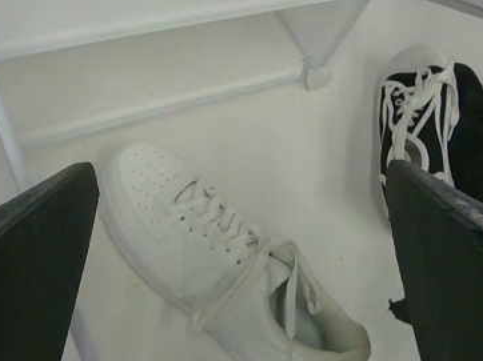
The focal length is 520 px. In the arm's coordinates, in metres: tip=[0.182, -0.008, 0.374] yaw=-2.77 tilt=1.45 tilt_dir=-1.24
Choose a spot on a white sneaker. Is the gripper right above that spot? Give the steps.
White sneaker: pixel (246, 287)
Spot straight below the gripper: (108, 348)
Gap right in the picture ≈ 0.094 m
Gap up in the picture ≈ 0.036 m
Picture right, in the arm's axes = (cos(yaw), sin(yaw)) = (cos(-2.77), sin(-2.77)) = (-0.932, -0.363)
Picture up, in the arm's axes = (-sin(yaw), cos(yaw)) = (0.363, -0.932)
Move = gap right × picture right + gap up × picture up = 0.094 × (-0.932, -0.363) + 0.036 × (0.363, -0.932) = (-0.075, -0.068) m
Target = tip + move = (0.182, -0.008) + (-0.075, -0.068) = (0.107, -0.076) m
Distance to move = √((-0.075)² + (-0.068)²) = 0.101 m
Lined up (within 0.02 m)? 0.101 ≥ 0.02, so no
